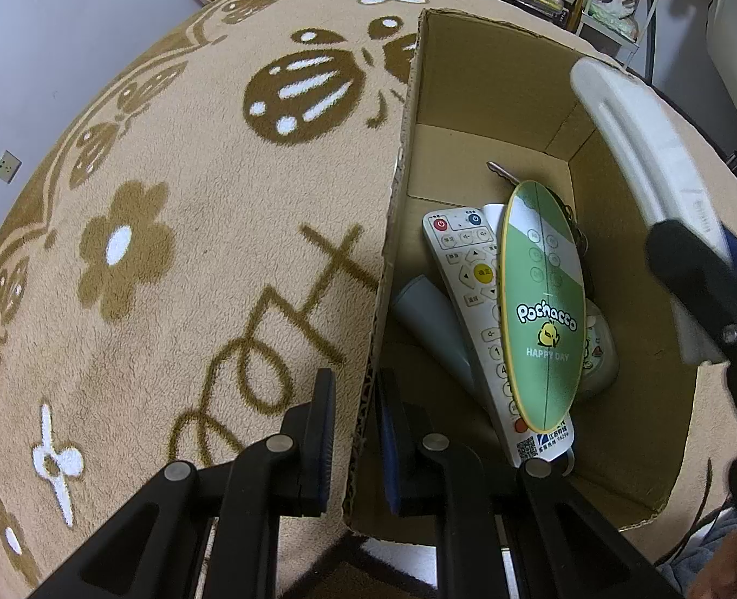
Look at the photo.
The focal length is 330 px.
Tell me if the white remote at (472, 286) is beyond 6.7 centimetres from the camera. Yes
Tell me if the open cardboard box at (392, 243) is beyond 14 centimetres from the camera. No
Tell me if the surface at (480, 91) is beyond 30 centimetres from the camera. No
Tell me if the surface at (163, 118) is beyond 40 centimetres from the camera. No
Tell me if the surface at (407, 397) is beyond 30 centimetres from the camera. No
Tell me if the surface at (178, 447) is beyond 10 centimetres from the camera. Yes
